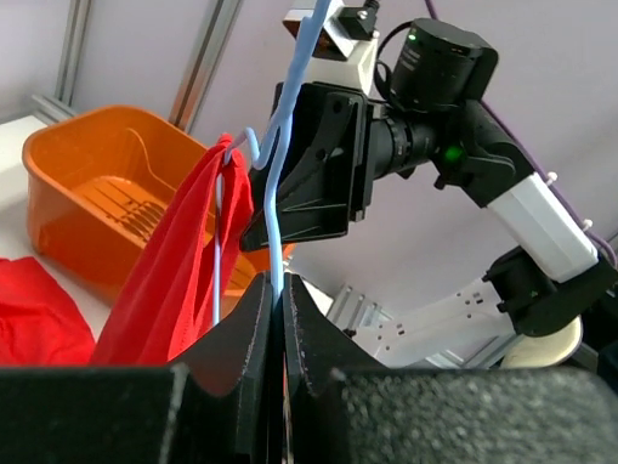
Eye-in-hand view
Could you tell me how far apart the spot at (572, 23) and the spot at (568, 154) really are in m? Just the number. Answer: 0.183
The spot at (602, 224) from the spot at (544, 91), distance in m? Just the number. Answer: 0.229
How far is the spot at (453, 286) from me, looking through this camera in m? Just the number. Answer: 0.910
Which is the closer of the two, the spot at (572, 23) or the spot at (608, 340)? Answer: spot at (572, 23)
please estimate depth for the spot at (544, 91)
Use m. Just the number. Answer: 0.690
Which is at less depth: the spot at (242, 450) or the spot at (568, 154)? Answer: spot at (242, 450)
